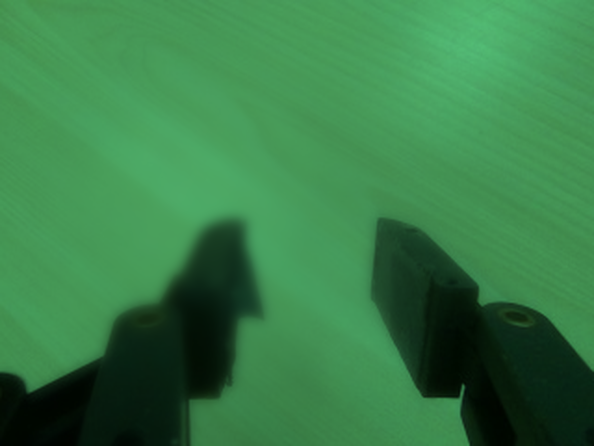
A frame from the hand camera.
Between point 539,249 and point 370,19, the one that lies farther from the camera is point 370,19.
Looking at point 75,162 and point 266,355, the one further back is point 75,162.
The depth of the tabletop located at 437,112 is 22.4 cm.
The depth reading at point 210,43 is 23.3 cm.
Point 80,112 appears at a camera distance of 21.1 cm.
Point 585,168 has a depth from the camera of 21.5 cm.
